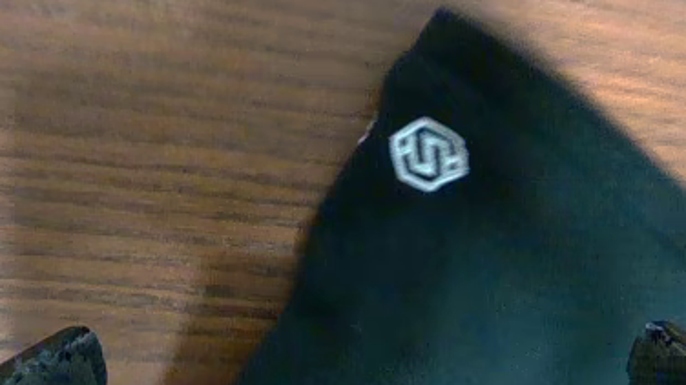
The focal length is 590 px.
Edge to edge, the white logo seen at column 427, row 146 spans 2 centimeters.
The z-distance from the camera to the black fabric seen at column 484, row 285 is 15 centimeters.
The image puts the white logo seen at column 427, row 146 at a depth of 15 centimeters.
